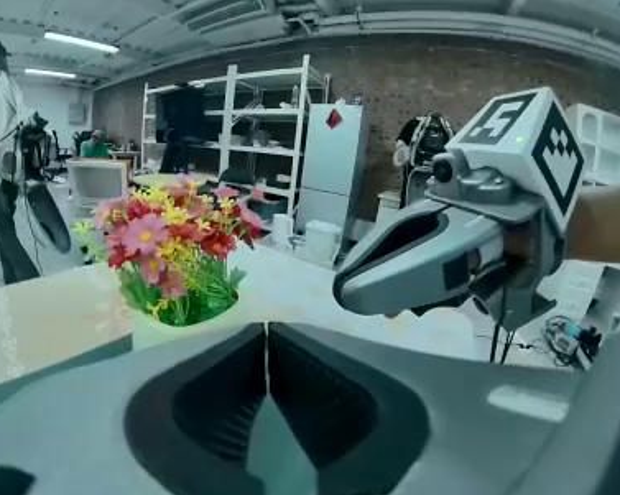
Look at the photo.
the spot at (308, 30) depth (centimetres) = 225.1
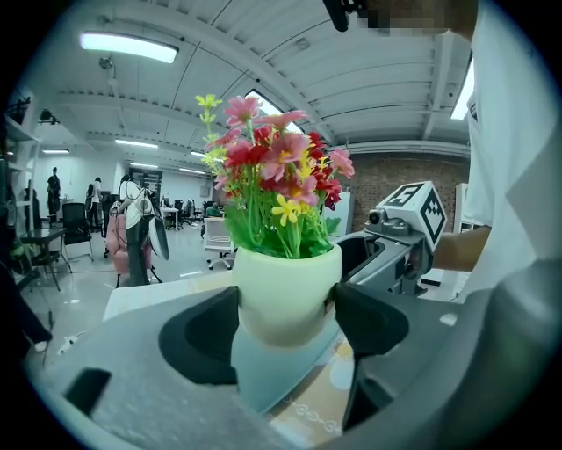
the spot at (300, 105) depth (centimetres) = 165.4
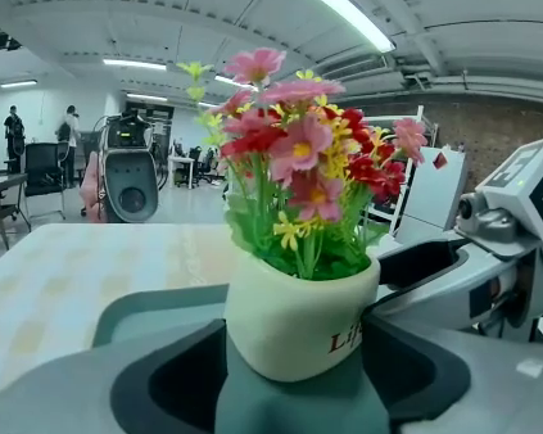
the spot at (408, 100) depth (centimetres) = 241.0
